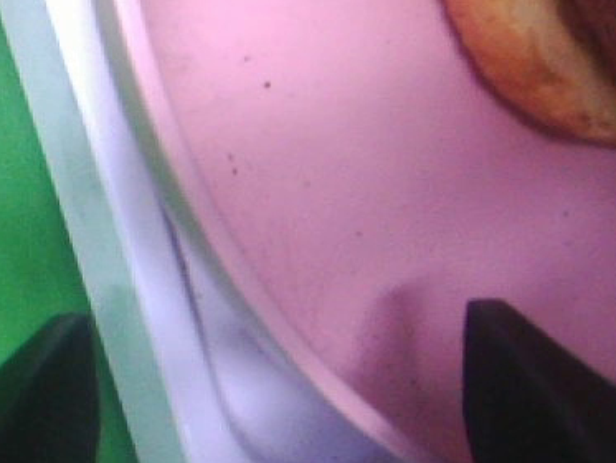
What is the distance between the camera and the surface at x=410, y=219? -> 0.161 m
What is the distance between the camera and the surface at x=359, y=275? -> 0.154 m
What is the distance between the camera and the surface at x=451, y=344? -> 0.165 m
